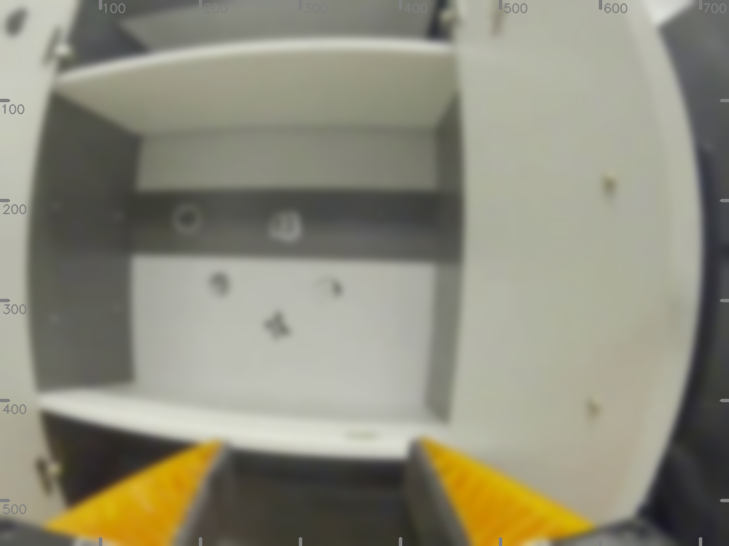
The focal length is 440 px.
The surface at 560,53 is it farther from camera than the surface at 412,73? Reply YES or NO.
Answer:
NO
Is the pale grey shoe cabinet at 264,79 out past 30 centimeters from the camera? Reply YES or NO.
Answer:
YES
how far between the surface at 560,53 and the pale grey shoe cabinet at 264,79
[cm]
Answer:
37.5 centimeters
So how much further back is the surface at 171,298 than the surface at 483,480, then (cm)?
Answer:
54.6 centimeters
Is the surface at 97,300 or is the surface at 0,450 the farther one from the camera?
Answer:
the surface at 97,300
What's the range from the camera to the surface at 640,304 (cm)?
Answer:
12.2 centimeters
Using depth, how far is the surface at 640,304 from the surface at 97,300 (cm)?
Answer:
65.5 centimeters
